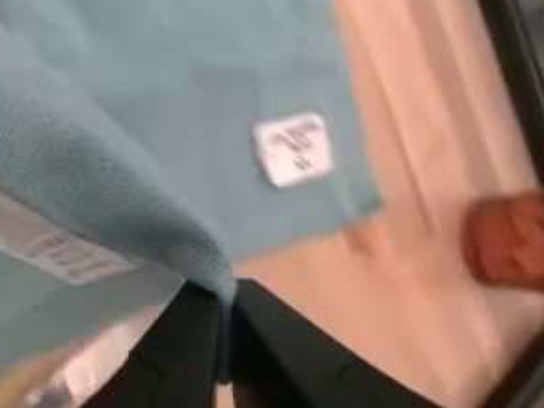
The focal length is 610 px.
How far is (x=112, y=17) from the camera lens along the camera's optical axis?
27.6cm

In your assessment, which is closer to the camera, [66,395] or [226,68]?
[66,395]

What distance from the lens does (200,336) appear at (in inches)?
3.12

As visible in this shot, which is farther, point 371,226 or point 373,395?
point 371,226

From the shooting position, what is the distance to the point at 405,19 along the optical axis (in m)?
0.432

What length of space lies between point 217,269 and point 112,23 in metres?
0.207

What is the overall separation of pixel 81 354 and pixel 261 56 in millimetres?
186

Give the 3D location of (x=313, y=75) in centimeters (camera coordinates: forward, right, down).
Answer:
(36.5, 2.3, -7.6)

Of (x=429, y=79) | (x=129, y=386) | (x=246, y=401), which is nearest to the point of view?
(x=129, y=386)

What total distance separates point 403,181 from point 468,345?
128 millimetres

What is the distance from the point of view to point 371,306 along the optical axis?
15.27 inches

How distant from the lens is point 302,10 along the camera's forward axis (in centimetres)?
36.4

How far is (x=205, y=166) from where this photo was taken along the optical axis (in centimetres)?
30.7

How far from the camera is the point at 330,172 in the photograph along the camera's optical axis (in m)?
0.369

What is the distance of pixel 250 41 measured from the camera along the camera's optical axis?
333 millimetres

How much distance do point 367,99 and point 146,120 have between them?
0.553 feet

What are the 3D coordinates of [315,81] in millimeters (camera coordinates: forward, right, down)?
(366, 24, -73)

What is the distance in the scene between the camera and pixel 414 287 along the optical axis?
0.416 metres

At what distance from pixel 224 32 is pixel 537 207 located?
239 mm

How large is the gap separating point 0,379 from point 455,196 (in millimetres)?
332

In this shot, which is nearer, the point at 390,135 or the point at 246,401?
the point at 246,401

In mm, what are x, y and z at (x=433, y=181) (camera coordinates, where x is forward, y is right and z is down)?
(438, 107, -15)

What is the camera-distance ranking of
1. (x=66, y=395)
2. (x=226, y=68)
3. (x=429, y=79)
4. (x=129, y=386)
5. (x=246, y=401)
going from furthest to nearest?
(x=429, y=79) → (x=226, y=68) → (x=66, y=395) → (x=246, y=401) → (x=129, y=386)
